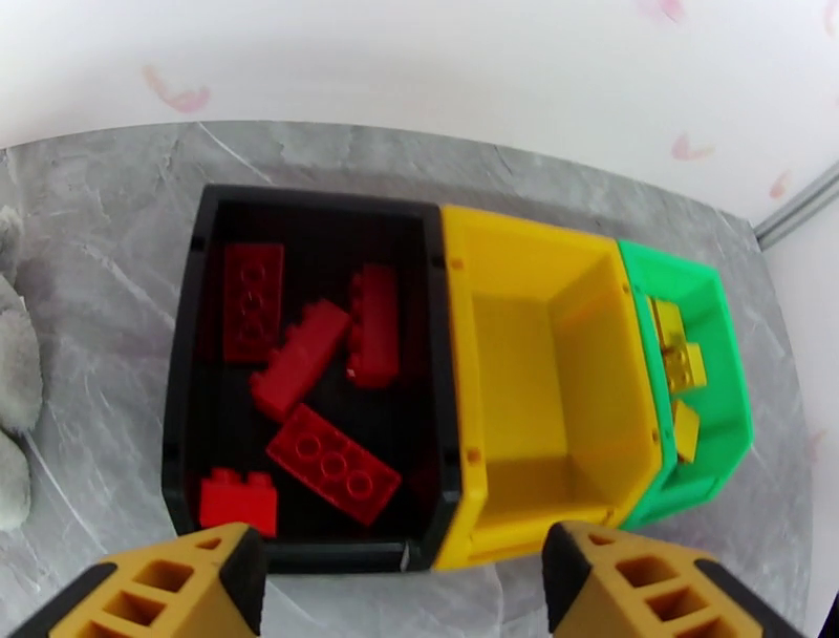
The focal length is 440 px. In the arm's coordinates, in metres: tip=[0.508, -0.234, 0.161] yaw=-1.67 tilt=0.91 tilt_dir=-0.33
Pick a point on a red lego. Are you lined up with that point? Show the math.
Red lego: at (336, 468)
Where the gripper would land if lowered straight down: (335, 519)
Offset right in the image ≈ -0.002 m
Offset up in the image ≈ 0.028 m
Image right, in the arm's axes = (cos(yaw), sin(yaw)) = (cos(-1.67), sin(-1.67)) = (-0.099, -0.995)
Image up, in the arm's axes = (-sin(yaw), cos(yaw)) = (0.995, -0.099)
Move = offset right × image right + offset up × image up = -0.002 × (-0.099, -0.995) + 0.028 × (0.995, -0.099) = (0.028, -0.001) m
Goal = tip + move = (0.508, -0.234) + (0.028, -0.001) = (0.536, -0.235) m
Length of the move = √(0.028² + (-0.001)²) = 0.028 m
Lined up (within 0.02 m)? 0.028 ≥ 0.02, so no
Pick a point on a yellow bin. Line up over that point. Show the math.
Yellow bin: at (557, 424)
Where the gripper would land if lowered straight down: (335, 519)
Offset right in the image ≈ 0.145 m
Offset up in the image ≈ 0.059 m
Image right, in the arm's axes = (cos(yaw), sin(yaw)) = (cos(-1.67), sin(-1.67)) = (-0.099, -0.995)
Image up, in the arm's axes = (-sin(yaw), cos(yaw)) = (0.995, -0.099)
Move = offset right × image right + offset up × image up = 0.145 × (-0.099, -0.995) + 0.059 × (0.995, -0.099) = (0.044, -0.150) m
Goal = tip + move = (0.508, -0.234) + (0.044, -0.150) = (0.552, -0.384) m
Length of the move = √(0.044² + (-0.150)²) = 0.156 m
Lined up already (within 0.02 m)? 0.156 ≥ 0.02, so no
